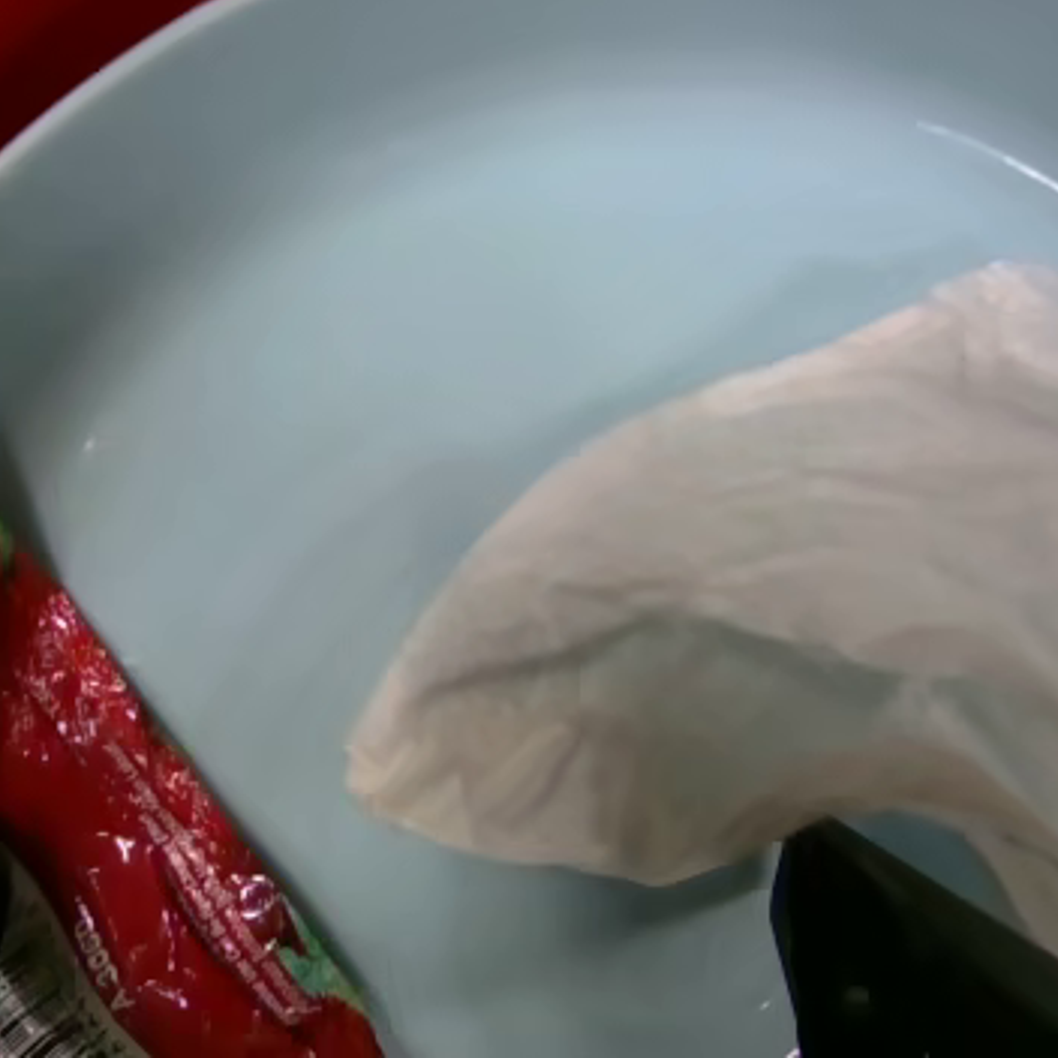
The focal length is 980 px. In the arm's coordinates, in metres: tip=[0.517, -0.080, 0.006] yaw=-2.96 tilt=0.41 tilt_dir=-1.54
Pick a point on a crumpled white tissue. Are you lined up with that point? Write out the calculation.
Crumpled white tissue: at (840, 638)
Spot straight below the gripper: (374, 832)
Error right in the picture ≈ 0.048 m
Error up in the picture ≈ 0.023 m
Picture right, in the arm's axes = (cos(yaw), sin(yaw)) = (cos(-2.96), sin(-2.96)) = (-0.984, -0.181)
Picture up, in the arm's axes = (-sin(yaw), cos(yaw)) = (0.181, -0.984)
Move = error right · picture right + error up · picture up = 0.048 · (-0.984, -0.181) + 0.023 · (0.181, -0.984) = (-0.043, -0.031) m
Target = tip + move = (0.517, -0.080) + (-0.043, -0.031) = (0.474, -0.111) m
Distance to move = √((-0.043)² + (-0.031)²) = 0.053 m
Lined up (within 0.02 m)? 0.053 ≥ 0.02, so no
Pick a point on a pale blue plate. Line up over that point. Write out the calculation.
Pale blue plate: at (419, 278)
Spot straight below the gripper: (374, 832)
Error right in the picture ≈ 0.005 m
Error up in the picture ≈ 0.059 m
Picture right, in the arm's axes = (cos(yaw), sin(yaw)) = (cos(-2.96), sin(-2.96)) = (-0.984, -0.181)
Picture up, in the arm's axes = (-sin(yaw), cos(yaw)) = (0.181, -0.984)
Move = error right · picture right + error up · picture up = 0.005 · (-0.984, -0.181) + 0.059 · (0.181, -0.984) = (0.006, -0.059) m
Target = tip + move = (0.517, -0.080) + (0.006, -0.059) = (0.523, -0.139) m
Distance to move = √(0.006² + (-0.059)²) = 0.059 m
Already lined up (within 0.02 m)? 0.059 ≥ 0.02, so no
